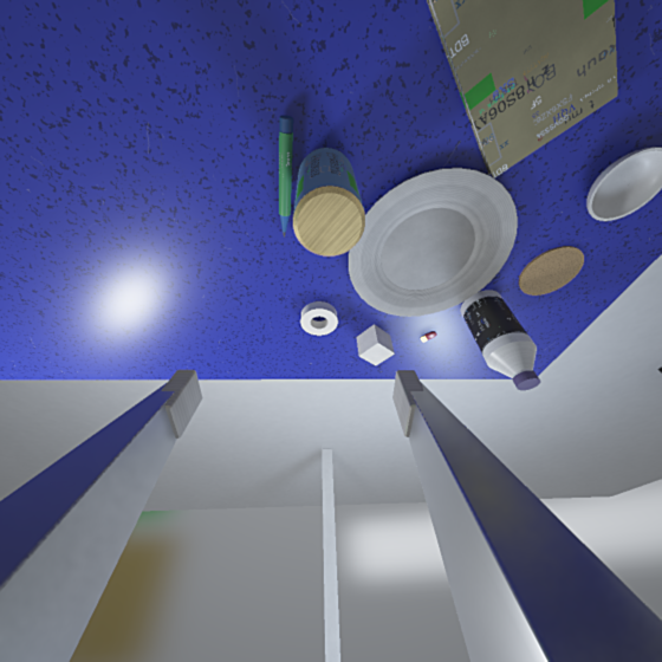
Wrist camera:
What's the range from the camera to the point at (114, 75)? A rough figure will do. 27 centimeters
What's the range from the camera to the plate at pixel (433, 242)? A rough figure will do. 40 centimeters
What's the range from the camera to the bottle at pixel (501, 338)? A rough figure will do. 41 centimeters
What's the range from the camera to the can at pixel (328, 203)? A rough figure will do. 24 centimeters
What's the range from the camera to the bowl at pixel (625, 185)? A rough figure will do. 36 centimeters
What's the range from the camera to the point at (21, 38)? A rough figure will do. 25 centimeters
